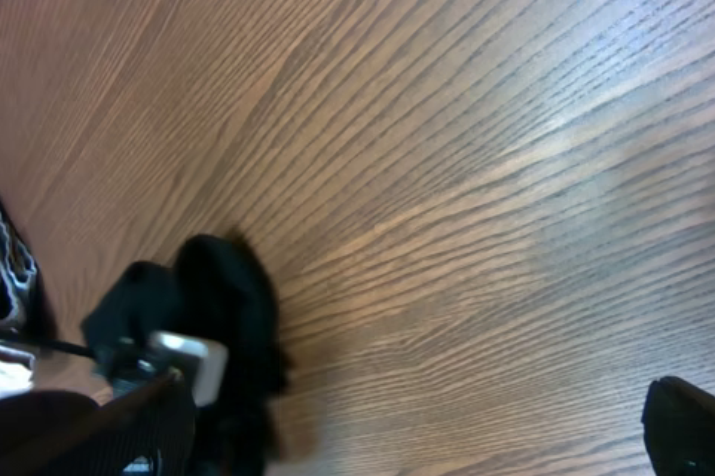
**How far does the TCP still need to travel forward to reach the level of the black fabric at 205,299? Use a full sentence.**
The approach depth from the fingertips to the black fabric at 205,299 is about 22.4 cm.

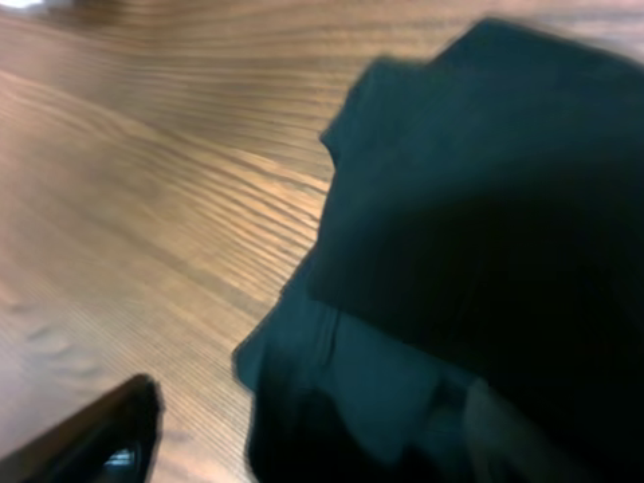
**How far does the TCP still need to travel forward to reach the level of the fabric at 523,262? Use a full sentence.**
The approach depth from the fingertips to the fabric at 523,262 is about 8.8 cm.

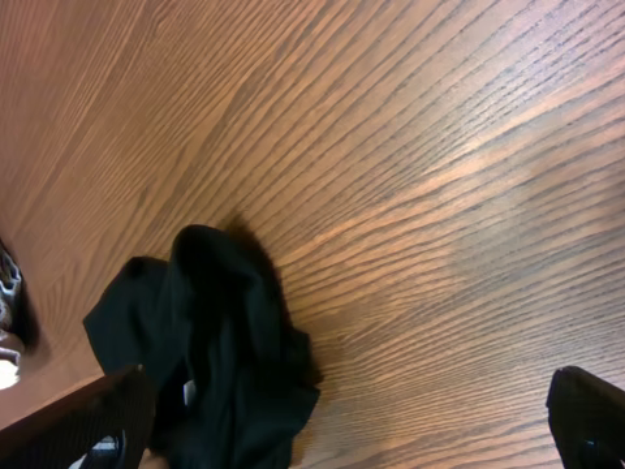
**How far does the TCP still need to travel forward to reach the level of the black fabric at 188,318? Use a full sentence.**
The approach depth from the fingertips to the black fabric at 188,318 is about 17.4 cm.

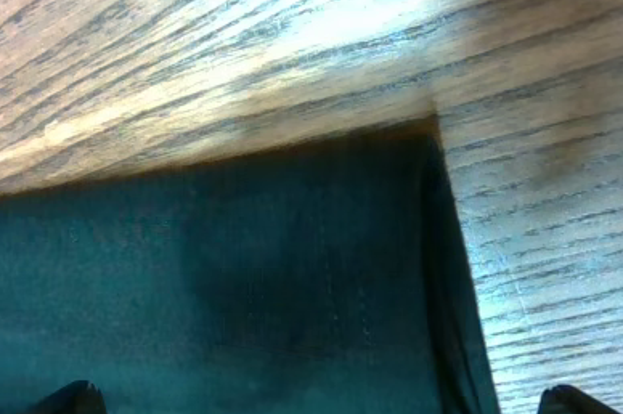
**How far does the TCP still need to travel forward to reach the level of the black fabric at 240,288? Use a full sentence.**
The approach depth from the fingertips to the black fabric at 240,288 is about 4.5 cm.

